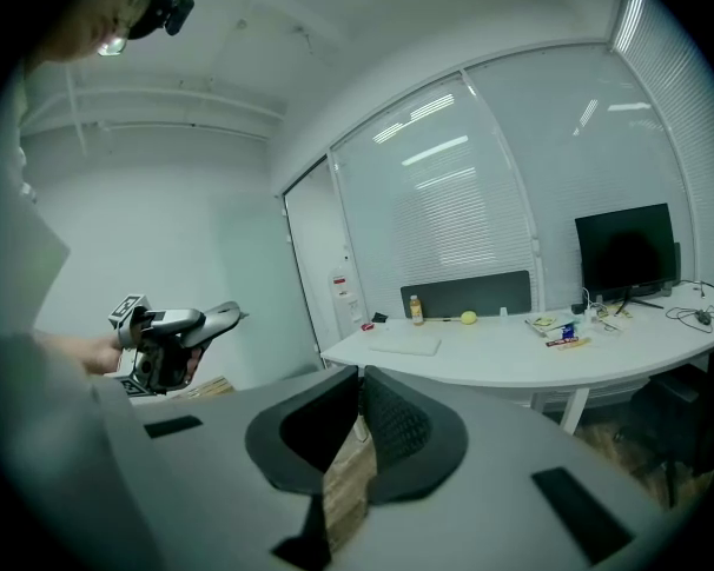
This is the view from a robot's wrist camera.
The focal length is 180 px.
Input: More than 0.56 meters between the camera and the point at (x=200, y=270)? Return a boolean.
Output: True
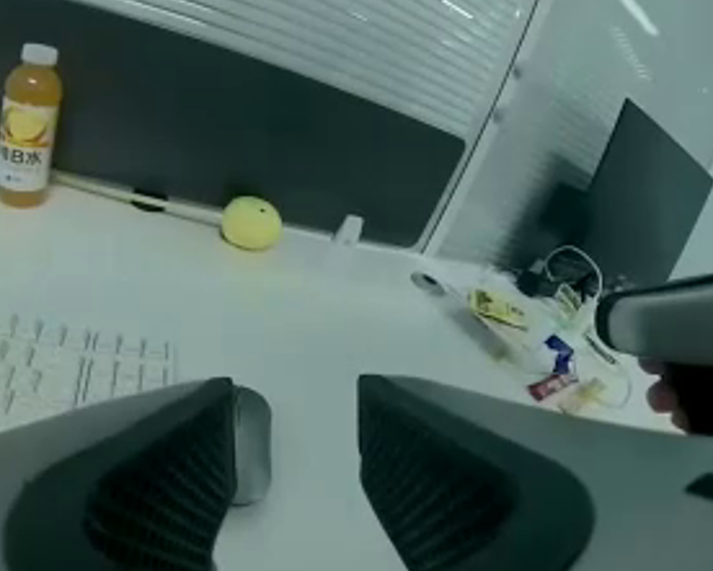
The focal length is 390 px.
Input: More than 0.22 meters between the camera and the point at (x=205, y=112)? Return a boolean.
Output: True
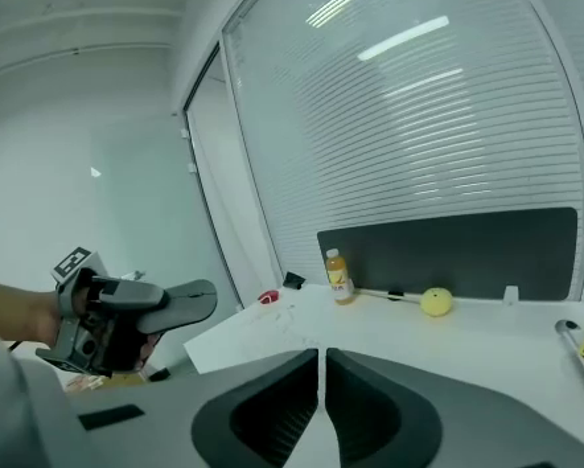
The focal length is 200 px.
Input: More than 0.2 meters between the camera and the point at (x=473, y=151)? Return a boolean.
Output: True
